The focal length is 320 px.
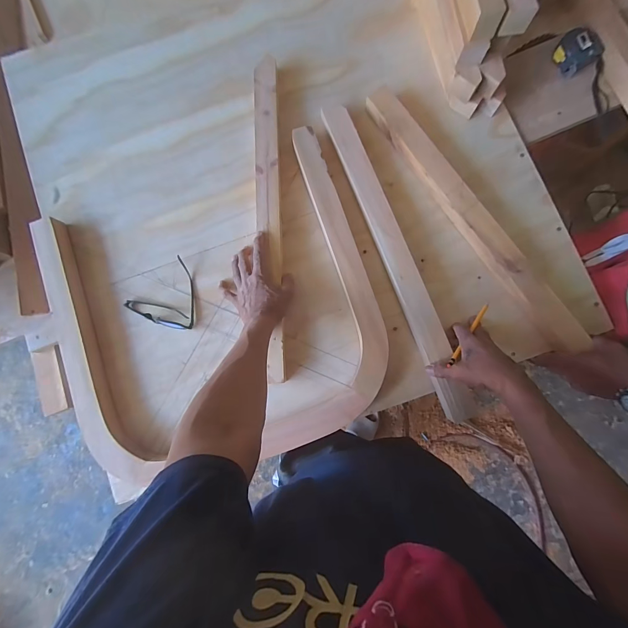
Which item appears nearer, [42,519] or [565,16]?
[565,16]

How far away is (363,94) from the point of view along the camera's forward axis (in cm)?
65.8

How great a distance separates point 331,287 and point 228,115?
484mm

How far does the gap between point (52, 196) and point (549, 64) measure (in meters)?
1.060

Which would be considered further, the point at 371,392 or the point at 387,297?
the point at 387,297

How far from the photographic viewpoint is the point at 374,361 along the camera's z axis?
0.568 metres

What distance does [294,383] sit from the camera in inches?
23.74

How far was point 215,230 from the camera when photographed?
664 mm

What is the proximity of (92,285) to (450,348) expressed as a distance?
70.5 cm

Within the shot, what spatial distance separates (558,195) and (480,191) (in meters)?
0.351

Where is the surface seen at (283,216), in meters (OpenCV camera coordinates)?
(-0.062, -0.199, 0.654)

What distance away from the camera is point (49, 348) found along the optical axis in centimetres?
65.8

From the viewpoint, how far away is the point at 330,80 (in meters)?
0.672

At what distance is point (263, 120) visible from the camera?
0.620 m

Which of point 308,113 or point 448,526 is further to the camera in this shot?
point 448,526

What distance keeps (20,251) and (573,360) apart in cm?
103.1

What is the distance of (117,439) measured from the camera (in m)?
0.572

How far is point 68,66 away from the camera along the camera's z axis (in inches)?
28.12

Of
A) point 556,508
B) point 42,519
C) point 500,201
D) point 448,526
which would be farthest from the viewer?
point 42,519

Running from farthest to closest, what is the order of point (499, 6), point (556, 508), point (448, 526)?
point (448, 526) → point (499, 6) → point (556, 508)

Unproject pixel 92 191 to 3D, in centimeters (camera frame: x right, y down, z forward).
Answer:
(-45.5, -25.0, 65.5)

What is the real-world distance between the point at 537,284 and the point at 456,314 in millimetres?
144

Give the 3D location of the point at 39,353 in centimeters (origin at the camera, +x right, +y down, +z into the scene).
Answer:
(-55.9, 8.1, 65.1)
